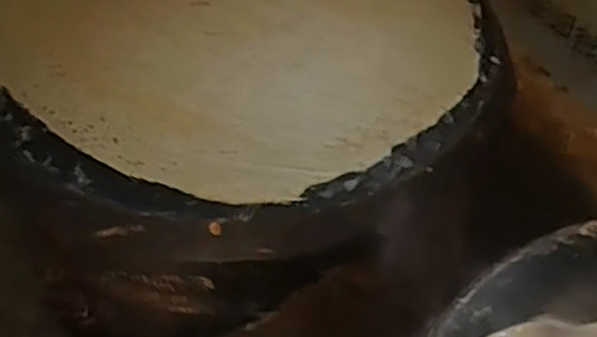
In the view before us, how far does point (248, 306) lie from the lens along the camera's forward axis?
0.826 m

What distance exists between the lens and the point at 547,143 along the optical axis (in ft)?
3.516

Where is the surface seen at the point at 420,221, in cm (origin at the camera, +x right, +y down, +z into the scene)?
(12.1, 5.3, 74.7)

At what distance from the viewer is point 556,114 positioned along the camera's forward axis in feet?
3.472

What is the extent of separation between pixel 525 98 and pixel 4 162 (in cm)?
71.2

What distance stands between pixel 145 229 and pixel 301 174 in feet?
0.498

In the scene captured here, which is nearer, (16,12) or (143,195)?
(143,195)

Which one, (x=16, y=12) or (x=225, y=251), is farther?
(x=16, y=12)

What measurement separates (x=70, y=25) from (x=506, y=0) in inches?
25.52

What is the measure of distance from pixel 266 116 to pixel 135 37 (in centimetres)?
17.2

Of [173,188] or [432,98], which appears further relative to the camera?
[432,98]

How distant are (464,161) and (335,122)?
5.71 inches

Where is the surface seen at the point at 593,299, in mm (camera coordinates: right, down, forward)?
(253, 112, 639)

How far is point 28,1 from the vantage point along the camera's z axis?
0.817 metres

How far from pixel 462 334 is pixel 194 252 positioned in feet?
0.807

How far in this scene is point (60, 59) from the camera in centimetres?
76.3

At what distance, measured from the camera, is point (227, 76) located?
2.559 feet

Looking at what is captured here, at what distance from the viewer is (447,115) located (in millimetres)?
764

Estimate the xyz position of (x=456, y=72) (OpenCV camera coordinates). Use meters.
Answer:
(0.168, -0.102, 0.801)

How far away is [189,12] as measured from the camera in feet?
2.750

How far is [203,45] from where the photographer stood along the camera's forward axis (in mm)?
807
